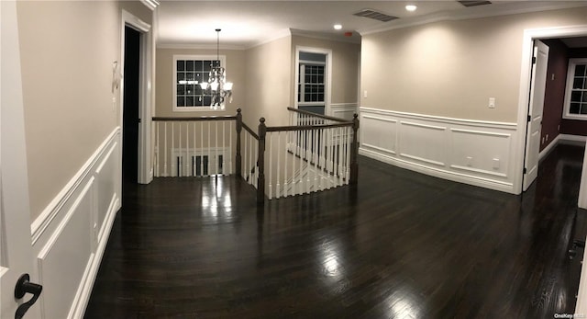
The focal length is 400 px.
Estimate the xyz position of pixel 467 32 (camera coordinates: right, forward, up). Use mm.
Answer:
(2496, 5707, 1818)

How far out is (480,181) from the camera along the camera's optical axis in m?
5.76

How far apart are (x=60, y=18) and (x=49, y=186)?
2.60 feet

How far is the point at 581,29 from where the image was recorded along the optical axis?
4.68 m

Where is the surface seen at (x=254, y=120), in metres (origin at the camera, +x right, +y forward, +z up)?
(-1.03, 10.48, 1.02)

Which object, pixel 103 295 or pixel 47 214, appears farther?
pixel 103 295

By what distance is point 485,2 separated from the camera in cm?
506

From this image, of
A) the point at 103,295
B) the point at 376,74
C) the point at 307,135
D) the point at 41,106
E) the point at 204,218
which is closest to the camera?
the point at 41,106

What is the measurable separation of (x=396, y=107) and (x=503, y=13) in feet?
7.27

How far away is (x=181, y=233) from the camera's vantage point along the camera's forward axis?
3.74 m

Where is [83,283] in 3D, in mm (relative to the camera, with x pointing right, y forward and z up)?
(-1288, 2432, -758)

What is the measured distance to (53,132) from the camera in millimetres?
1828

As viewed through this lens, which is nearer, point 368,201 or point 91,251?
point 91,251

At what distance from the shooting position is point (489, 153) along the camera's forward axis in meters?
5.64

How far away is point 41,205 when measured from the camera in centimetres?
163

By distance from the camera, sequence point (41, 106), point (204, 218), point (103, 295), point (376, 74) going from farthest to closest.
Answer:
point (376, 74) > point (204, 218) > point (103, 295) > point (41, 106)

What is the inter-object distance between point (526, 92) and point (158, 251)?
4.86m

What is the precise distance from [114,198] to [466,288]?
10.7 ft

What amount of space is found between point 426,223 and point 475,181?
209 cm

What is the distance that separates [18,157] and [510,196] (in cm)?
564

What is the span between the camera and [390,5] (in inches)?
212

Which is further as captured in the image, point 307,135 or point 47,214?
point 307,135

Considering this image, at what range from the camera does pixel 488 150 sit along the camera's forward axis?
5.64 meters
